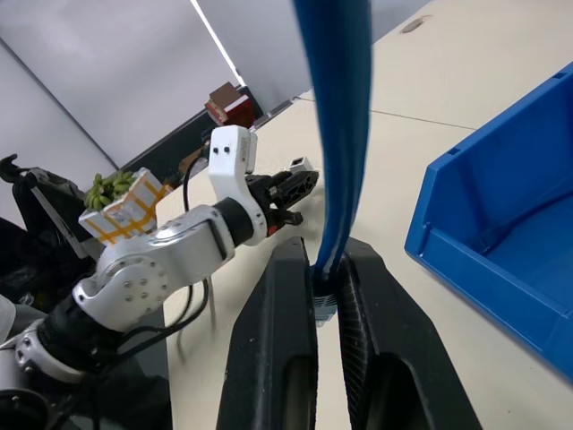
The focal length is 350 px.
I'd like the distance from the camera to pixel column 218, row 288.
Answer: Maybe 0.384 m.
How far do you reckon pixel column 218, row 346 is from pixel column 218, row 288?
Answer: They're about 0.075 m apart.
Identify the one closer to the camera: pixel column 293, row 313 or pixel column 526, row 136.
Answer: That's pixel column 293, row 313.
